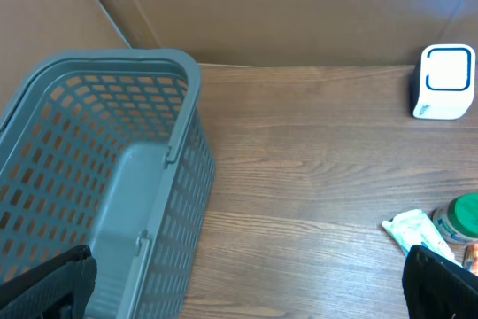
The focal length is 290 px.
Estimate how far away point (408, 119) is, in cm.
59.3
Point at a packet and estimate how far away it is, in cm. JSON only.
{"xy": [410, 227], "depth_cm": 48.7}
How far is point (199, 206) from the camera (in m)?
0.523
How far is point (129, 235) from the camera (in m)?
0.602
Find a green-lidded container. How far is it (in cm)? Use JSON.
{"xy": [471, 220], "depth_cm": 41.9}
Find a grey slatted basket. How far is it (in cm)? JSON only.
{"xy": [91, 176], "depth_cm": 59.0}
